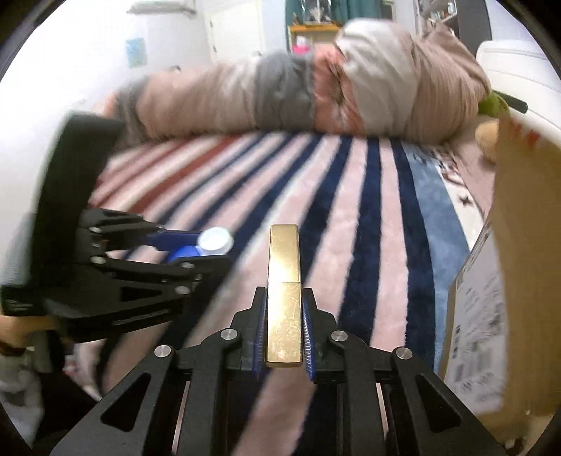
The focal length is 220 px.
| closest between point [217, 291] and point [169, 89] | point [217, 291] |
| farther target (point [124, 221], point [334, 179]) | point [334, 179] |
| depth to point [364, 75] (centimetres) | 34 |
